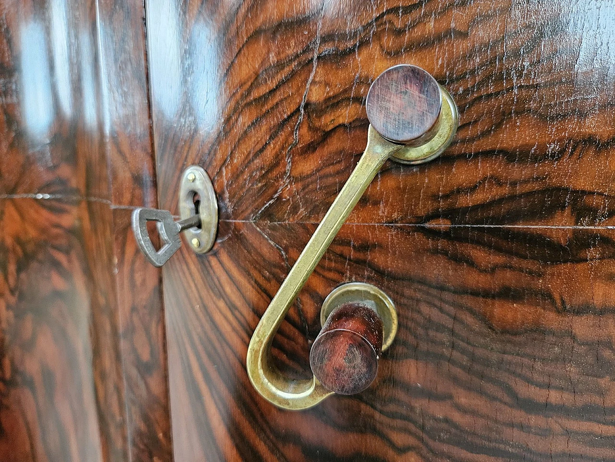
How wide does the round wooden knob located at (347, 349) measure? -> 2.8 cm
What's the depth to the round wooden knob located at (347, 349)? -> 26.4 cm
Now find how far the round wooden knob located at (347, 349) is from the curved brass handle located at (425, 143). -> 10.0 cm
